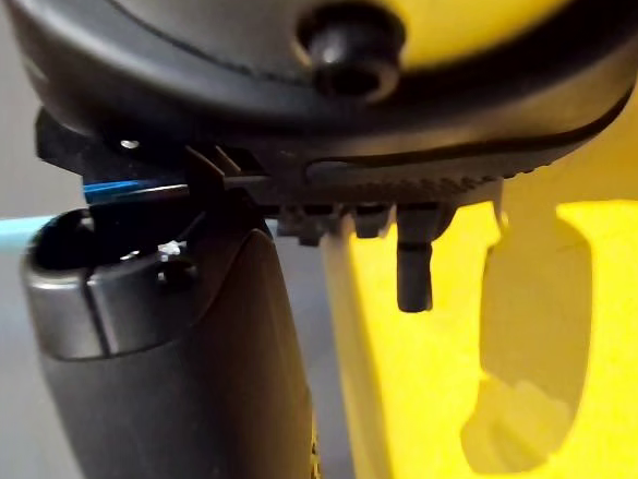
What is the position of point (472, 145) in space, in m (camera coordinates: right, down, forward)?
(0.028, -0.017, 0.062)

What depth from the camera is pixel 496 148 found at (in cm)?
6.3

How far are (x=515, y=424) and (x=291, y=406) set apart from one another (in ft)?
0.287

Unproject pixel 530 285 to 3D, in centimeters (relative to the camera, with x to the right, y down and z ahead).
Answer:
(6.4, 1.4, 9.9)

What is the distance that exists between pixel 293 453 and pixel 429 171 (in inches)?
2.89

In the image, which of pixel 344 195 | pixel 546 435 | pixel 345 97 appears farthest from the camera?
pixel 546 435

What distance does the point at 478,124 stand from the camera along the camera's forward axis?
0.187 ft

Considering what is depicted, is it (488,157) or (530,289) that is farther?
(530,289)

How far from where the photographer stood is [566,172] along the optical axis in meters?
0.093

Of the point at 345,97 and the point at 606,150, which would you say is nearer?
the point at 345,97

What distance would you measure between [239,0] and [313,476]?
0.392ft

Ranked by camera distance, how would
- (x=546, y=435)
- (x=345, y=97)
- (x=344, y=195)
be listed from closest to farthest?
(x=345, y=97) < (x=344, y=195) < (x=546, y=435)

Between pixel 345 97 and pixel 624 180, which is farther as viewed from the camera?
pixel 624 180

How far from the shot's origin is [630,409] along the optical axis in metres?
0.078

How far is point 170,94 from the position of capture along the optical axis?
49 millimetres

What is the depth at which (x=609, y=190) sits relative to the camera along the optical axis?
0.083 meters

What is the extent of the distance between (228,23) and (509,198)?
9.8 centimetres

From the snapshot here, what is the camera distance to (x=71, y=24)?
0.148 ft

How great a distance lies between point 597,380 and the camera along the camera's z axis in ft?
0.294

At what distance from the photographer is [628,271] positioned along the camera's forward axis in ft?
0.249

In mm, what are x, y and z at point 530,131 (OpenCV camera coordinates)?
(38, -19, 61)

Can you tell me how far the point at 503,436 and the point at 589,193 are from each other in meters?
0.091

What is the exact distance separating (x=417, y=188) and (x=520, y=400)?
89 mm
